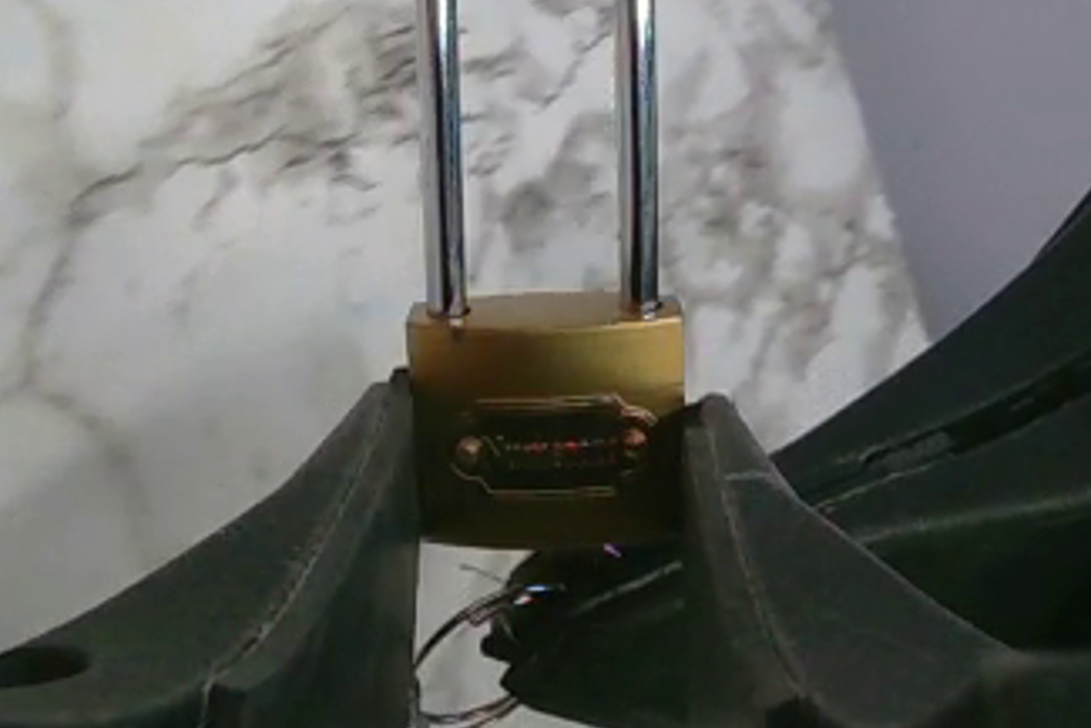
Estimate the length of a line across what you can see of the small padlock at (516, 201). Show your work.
Real span: about 2.5 cm
Edge pixels: (424, 201), (656, 201)
Apparent span = 656 - 424 = 232 px
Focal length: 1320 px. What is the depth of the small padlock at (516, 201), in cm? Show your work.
Depth = focal length * real span / apparent span = 1320 * 2.5 / 232 = 14.2 cm
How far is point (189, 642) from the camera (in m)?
0.078
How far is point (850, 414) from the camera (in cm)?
17.7
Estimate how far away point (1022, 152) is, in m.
0.618
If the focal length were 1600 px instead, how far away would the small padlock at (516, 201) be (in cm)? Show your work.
Depth = focal length * real span / apparent span = 1600 * 2.5 / 232 = 17.2 cm
